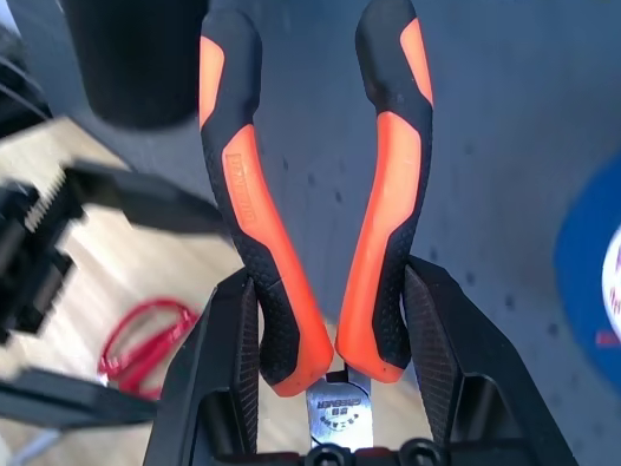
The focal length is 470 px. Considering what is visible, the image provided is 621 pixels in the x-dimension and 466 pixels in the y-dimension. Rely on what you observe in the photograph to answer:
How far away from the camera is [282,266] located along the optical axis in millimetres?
110

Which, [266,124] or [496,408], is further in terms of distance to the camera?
[266,124]

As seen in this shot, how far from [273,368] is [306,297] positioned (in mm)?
19

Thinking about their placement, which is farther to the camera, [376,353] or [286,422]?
[286,422]

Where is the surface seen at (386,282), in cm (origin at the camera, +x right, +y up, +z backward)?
(1.8, -1.2, -11.2)

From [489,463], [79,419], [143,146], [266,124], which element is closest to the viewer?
[489,463]

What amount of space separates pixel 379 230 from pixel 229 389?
0.05m

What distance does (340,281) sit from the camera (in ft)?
1.11

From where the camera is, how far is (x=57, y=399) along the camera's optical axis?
15.7 centimetres

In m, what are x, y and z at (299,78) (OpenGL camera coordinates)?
(-0.006, 0.088, -0.268)

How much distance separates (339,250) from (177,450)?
0.833ft

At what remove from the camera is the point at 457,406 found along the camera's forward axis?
0.08 meters

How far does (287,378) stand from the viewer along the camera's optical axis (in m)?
0.11

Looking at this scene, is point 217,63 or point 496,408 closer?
point 496,408

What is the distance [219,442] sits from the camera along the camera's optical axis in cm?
7.9

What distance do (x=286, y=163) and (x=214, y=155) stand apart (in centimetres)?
20.2

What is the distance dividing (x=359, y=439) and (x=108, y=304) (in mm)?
313

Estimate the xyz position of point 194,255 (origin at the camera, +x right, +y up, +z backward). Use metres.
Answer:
(-0.106, -0.021, -0.421)

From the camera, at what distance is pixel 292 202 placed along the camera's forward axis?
1.068 ft

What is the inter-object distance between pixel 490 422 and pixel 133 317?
341 mm

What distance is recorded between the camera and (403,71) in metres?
0.11

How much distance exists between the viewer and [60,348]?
1.146 ft

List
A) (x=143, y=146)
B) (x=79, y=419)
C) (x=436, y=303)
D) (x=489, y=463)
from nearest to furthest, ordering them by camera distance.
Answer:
(x=489, y=463) → (x=436, y=303) → (x=79, y=419) → (x=143, y=146)
